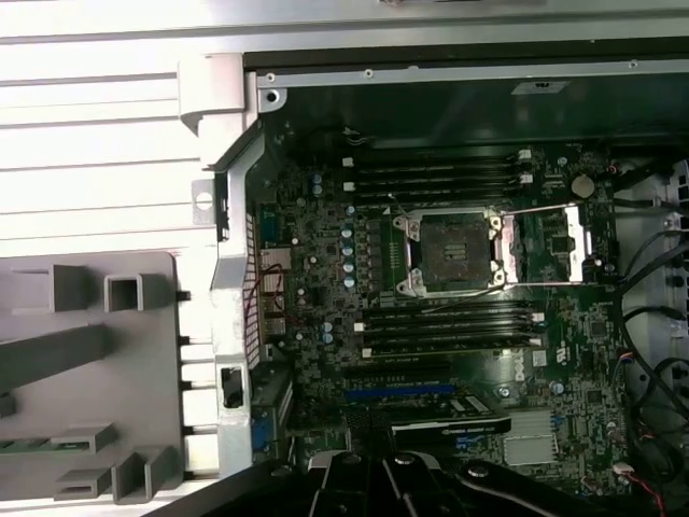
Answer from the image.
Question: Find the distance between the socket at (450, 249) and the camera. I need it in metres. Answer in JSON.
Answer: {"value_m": 0.362}

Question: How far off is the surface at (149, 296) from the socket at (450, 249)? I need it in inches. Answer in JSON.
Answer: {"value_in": 10.0}

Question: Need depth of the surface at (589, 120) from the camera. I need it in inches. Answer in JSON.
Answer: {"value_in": 12.4}

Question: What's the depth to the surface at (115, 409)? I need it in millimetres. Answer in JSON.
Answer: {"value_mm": 370}

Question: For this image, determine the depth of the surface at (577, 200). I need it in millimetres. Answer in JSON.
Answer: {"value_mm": 368}

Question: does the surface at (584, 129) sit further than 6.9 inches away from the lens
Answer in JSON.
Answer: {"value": true}

